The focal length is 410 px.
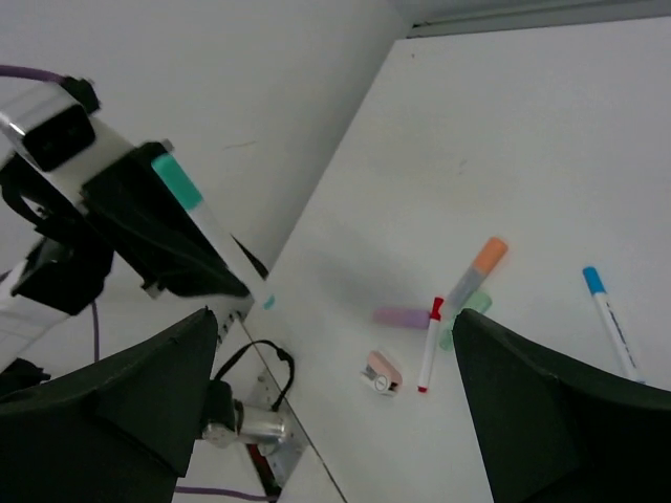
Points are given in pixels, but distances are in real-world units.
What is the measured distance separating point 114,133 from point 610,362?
18.13 inches

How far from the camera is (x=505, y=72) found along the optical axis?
596 mm

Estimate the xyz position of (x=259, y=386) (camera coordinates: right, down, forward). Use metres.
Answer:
(-0.159, 0.247, 0.783)

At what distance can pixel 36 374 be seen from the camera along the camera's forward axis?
50.7 centimetres

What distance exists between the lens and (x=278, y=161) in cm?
91.8

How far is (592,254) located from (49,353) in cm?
92.9

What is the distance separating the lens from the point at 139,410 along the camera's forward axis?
0.297ft

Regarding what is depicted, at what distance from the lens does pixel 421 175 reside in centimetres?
65.6

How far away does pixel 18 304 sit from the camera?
36.8 cm

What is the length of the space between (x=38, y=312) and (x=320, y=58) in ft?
2.383

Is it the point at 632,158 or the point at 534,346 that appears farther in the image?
the point at 632,158

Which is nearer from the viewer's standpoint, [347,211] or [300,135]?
[347,211]

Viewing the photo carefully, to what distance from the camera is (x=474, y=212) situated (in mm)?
552

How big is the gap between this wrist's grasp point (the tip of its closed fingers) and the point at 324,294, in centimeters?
59.3

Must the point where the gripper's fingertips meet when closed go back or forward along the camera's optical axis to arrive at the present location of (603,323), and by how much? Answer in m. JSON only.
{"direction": "forward", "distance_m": 0.243}

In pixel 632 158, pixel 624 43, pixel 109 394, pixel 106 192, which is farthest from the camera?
pixel 624 43

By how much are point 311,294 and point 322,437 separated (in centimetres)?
25.2

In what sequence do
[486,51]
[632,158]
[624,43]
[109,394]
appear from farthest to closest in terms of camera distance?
[486,51] → [624,43] → [632,158] → [109,394]

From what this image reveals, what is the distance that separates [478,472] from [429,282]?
0.780 ft

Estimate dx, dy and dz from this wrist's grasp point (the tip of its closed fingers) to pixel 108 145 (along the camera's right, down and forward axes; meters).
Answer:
(-0.165, -0.101, 0.143)

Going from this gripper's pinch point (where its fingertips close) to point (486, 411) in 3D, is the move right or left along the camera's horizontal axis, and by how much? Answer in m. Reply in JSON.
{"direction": "right", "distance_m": 0.044}

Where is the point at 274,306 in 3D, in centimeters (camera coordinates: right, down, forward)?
(-14.2, 10.3, 85.2)

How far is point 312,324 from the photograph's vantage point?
0.734 meters

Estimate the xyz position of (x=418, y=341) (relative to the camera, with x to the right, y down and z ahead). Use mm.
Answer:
(100, 112, 548)

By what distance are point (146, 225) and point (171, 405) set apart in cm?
19.5

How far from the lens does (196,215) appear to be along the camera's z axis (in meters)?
0.236
